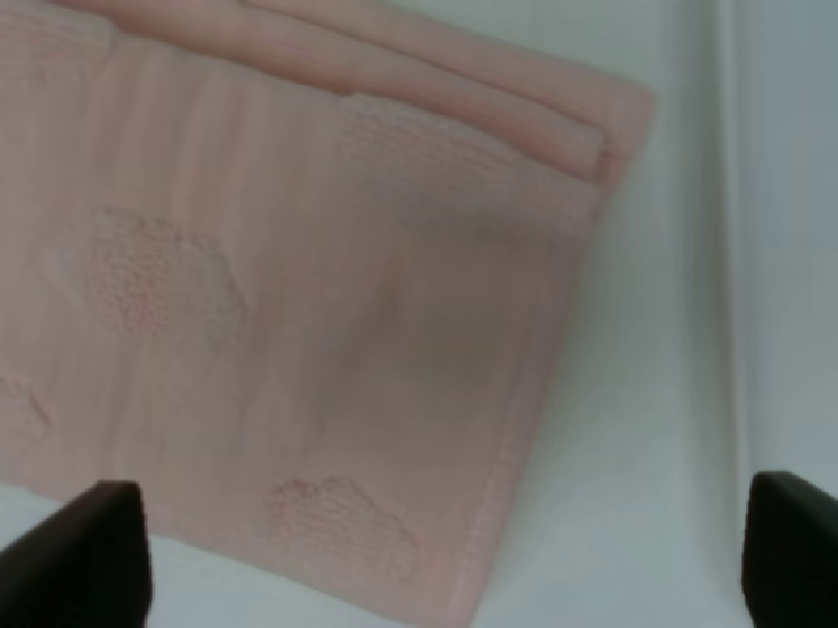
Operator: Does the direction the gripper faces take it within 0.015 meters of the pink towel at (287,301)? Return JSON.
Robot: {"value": false}
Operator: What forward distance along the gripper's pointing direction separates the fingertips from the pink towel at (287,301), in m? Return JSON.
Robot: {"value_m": 0.058}
